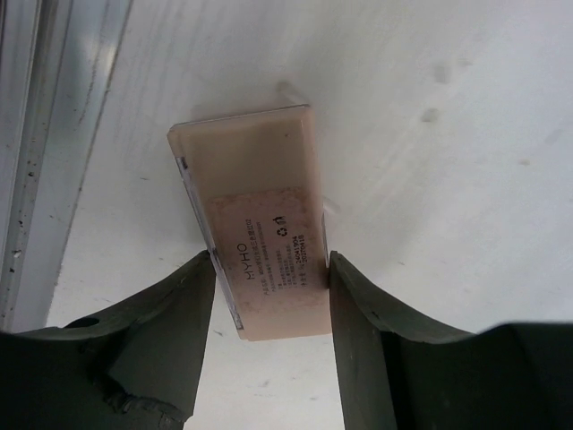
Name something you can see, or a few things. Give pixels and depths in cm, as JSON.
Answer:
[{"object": "pinkish flat palette", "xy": [252, 179], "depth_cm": 12.3}]

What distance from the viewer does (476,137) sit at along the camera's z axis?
0.441 feet

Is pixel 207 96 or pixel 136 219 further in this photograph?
pixel 136 219

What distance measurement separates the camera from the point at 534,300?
0.621ft

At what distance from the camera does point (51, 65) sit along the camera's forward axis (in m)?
0.113

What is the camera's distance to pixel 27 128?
0.123m

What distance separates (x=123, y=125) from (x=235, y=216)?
0.052 meters

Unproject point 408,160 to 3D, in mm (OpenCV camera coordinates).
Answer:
(48, -24, 139)

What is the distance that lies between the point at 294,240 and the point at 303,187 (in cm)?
2.3

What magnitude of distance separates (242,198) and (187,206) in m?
0.031

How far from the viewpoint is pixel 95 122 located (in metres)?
0.124

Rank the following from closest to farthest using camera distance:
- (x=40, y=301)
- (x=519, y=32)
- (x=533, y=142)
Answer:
(x=519, y=32), (x=533, y=142), (x=40, y=301)

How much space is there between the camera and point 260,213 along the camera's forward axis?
0.426 ft

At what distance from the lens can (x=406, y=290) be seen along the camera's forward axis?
7.08 inches

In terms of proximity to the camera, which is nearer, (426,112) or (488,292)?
(426,112)

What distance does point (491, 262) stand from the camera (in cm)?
17.1

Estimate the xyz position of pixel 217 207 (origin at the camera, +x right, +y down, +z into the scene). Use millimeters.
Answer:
(-25, -5, 128)
